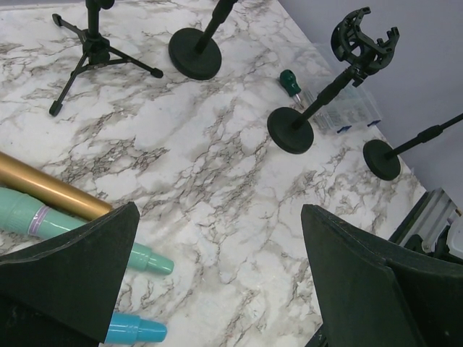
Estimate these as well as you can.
Q: If the goal is to get the gold microphone farther from the photo's vertical midline, should I tap its right or left side?
A: Right
Q: From the camera's view, which side of the gold microphone, left or right, is nearer to the gripper?
A: Right
